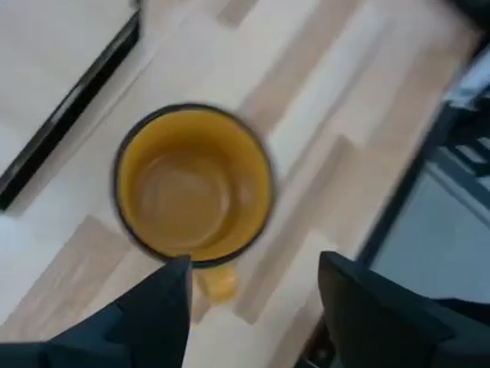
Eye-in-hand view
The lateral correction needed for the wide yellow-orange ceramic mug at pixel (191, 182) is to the left.
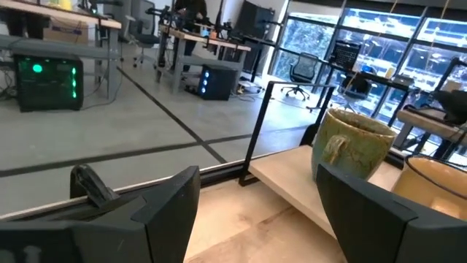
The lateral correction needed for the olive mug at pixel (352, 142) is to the right.
